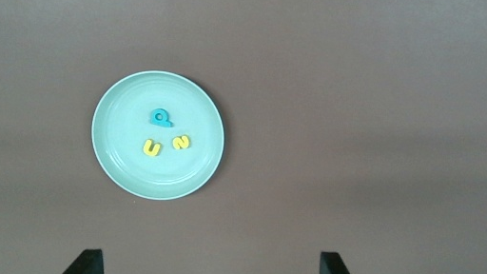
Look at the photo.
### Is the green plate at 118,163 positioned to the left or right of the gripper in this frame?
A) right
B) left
B

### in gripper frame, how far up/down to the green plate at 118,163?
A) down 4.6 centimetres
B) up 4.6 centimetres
A

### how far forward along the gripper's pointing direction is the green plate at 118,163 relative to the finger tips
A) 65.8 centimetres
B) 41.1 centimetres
B

